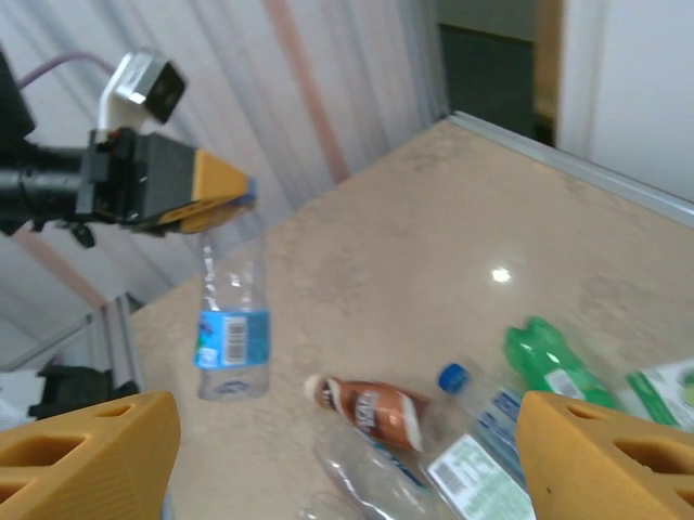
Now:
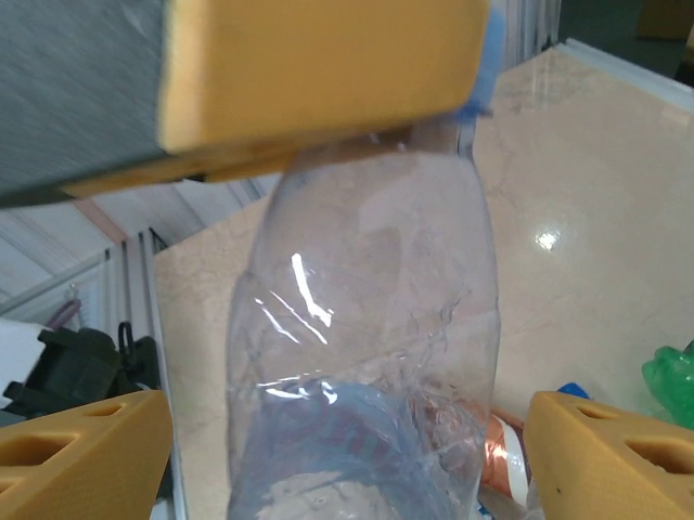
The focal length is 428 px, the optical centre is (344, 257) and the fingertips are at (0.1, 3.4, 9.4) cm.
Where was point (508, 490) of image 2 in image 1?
[405, 441]
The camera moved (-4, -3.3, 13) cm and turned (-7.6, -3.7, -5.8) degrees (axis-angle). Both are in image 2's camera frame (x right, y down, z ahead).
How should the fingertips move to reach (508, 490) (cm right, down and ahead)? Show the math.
In image 1: (405, 441)
Lens distortion: small
Without the rotation = (405, 441) rotated by (7.6, 3.7, 5.8) degrees = (414, 385)
Parallax in y = 385 - 490 = -105 px
Pixels from centre = 385 - 257 = 128 px
Depth = (focal length * move down - pixels from centre * move ahead) / parallax = (428 * (-3.3) - 128 * 13) / (-105) = (-1412.4 - 1664) / (-105) = -3076.4 / (-105) = 29.3 cm
Right of the camera: about 11.3 cm
Down from the camera: about 16.2 cm
Offset = (right, down, depth) - fingertips = (11.3, 16.2, 29.3) - (0.1, 3.4, 9.4) = (11.2, 12.8, 19.9) cm
Would closing now pinch that exact spot? no
